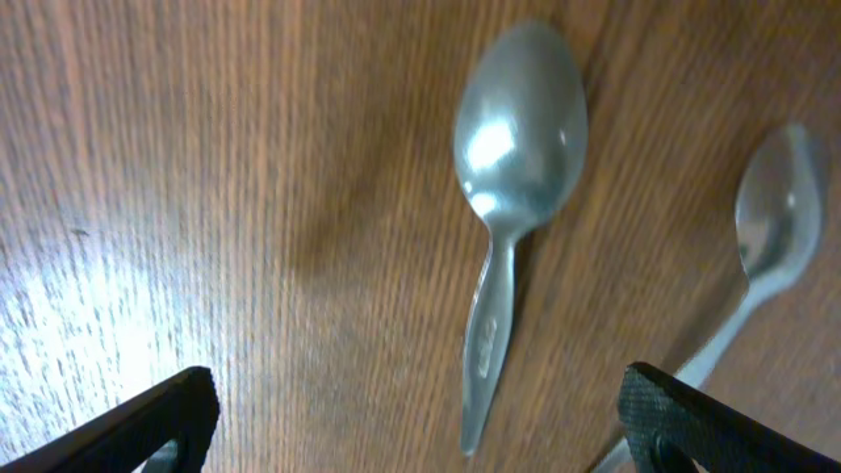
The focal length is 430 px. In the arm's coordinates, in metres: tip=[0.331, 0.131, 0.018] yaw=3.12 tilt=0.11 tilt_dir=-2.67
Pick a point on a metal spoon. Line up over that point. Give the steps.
Metal spoon: at (521, 125)
Spot straight below the gripper: (408, 315)
Offset right in the image ≈ 0.025 m
Offset up in the image ≈ 0.054 m
Image right, in the arm's axes = (cos(yaw), sin(yaw)) = (cos(3.12), sin(3.12)) = (-1.000, 0.022)
Image up, in the arm's axes = (-sin(yaw), cos(yaw)) = (-0.022, -1.000)
Move = offset right × image right + offset up × image up = 0.025 × (-1.000, 0.022) + 0.054 × (-0.022, -1.000) = (-0.026, -0.053) m
Target = tip + move = (0.331, 0.131) + (-0.026, -0.053) = (0.305, 0.078) m
Length of the move = √((-0.026)² + (-0.053)²) = 0.059 m
Lined up before moving (within 0.02 m)? 0.059 ≥ 0.02, so no
